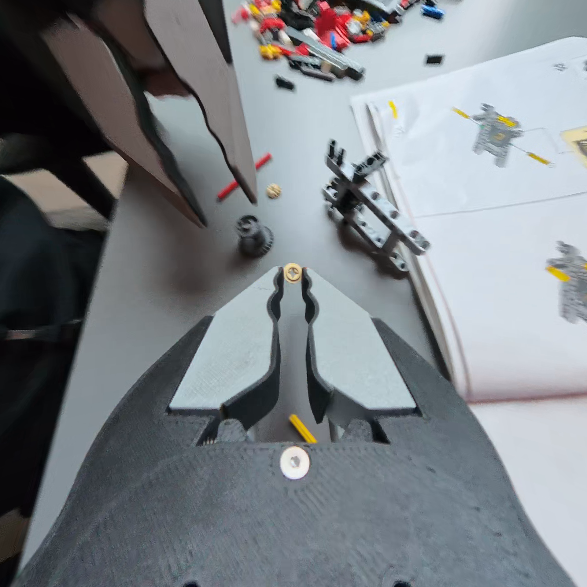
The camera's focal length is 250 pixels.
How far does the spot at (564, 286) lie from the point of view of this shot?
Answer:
about 14.4 cm
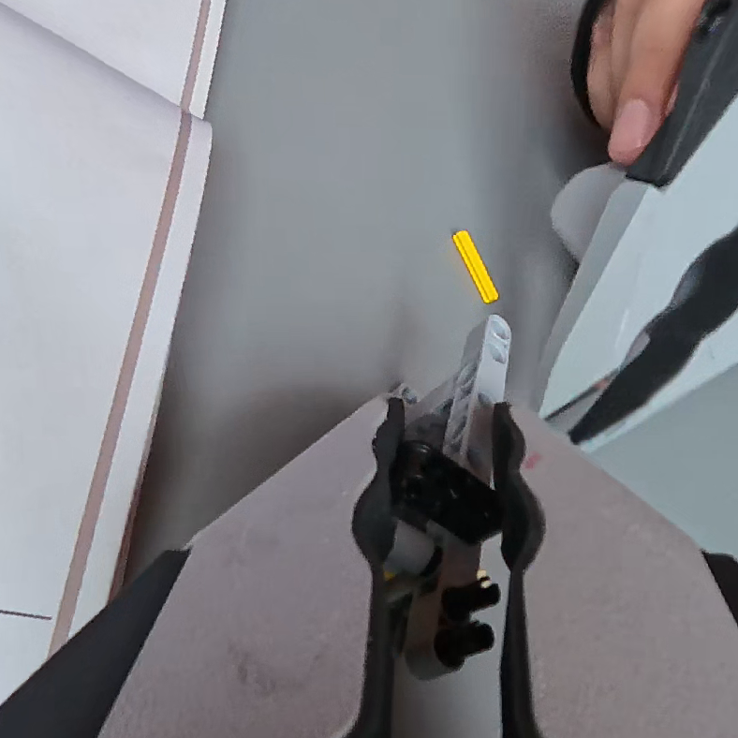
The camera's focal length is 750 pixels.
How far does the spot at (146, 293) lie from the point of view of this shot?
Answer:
about 15.2 cm
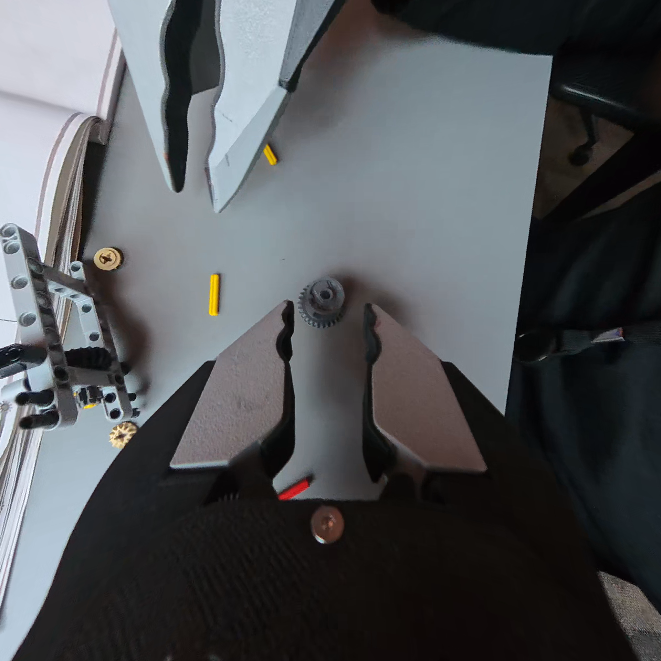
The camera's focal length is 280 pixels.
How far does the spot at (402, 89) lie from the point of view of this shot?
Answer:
about 19.4 cm
